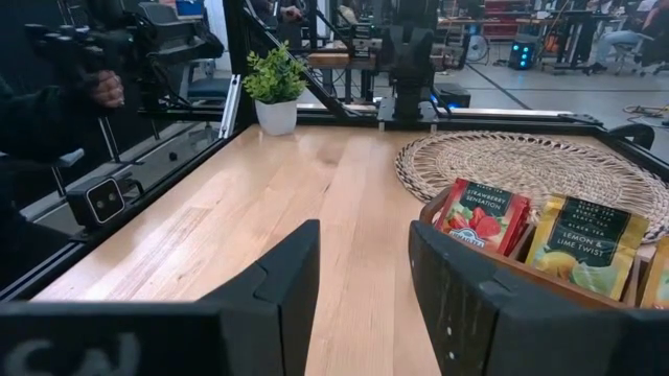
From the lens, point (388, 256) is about 13.8 inches away.
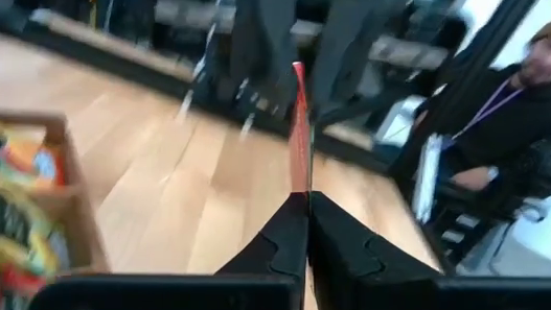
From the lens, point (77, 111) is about 17.2 inches away.
